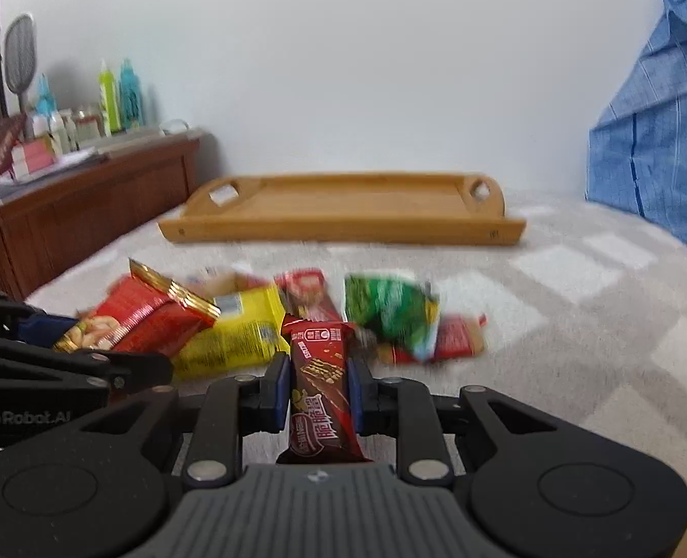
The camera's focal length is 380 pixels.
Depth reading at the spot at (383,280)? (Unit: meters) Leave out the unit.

0.208

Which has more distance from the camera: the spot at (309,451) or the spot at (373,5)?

spot at (373,5)

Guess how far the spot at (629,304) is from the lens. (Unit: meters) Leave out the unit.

0.236

